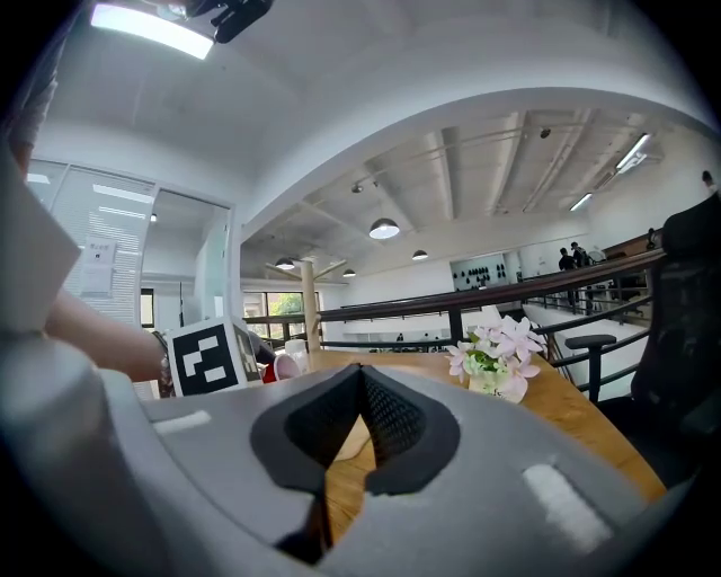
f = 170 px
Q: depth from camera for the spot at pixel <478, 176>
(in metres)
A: 3.43
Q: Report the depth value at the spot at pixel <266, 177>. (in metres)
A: 1.76
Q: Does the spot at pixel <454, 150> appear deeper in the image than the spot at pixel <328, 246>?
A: no
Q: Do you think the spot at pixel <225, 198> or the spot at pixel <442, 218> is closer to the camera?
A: spot at pixel <225, 198>
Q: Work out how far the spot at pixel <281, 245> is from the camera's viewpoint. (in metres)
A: 5.25
